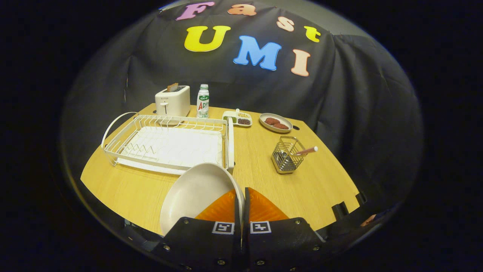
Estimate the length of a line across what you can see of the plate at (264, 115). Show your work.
Real span ≈ 20.1 cm
Edge pixels: (259, 117), (292, 128)
Span in pixels = √((292 - 259)² + (128 - 117)²) = 35 px
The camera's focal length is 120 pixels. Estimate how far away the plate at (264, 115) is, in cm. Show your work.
Depth = focal length × real span / span in pixels = 120 × 20.1 / 35 = 68.9 cm
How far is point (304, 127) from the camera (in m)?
0.746
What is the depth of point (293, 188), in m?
0.301
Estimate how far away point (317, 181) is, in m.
0.328
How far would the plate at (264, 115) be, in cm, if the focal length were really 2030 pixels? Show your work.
Depth = focal length × real span / span in pixels = 2030 × 20.1 / 35 = 1165.8 cm
